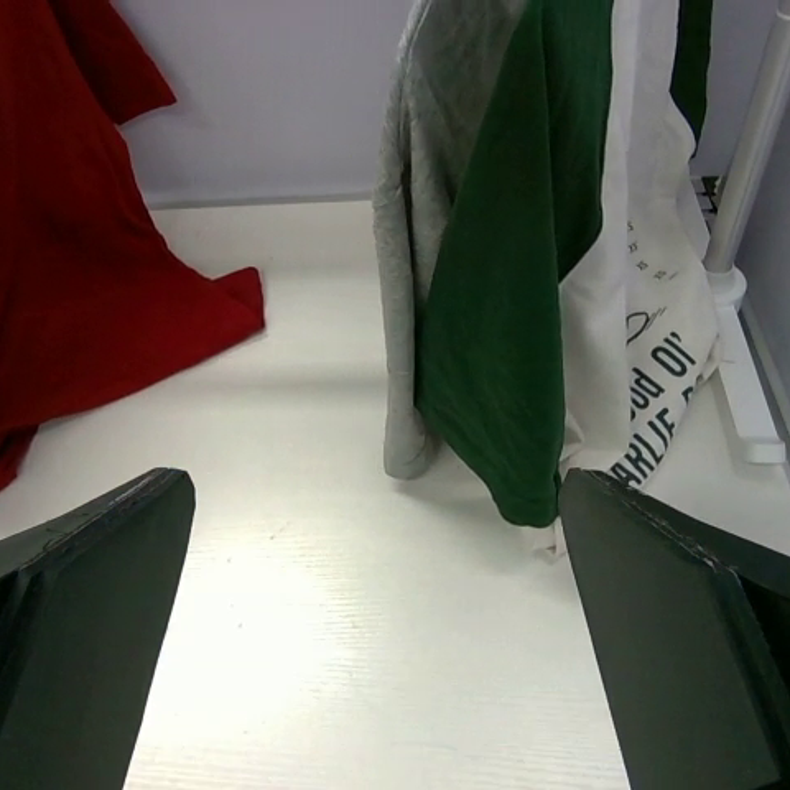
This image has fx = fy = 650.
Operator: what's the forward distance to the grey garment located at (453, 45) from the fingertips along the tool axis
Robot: Estimated 0.191m.
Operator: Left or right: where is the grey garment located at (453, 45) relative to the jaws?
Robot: right
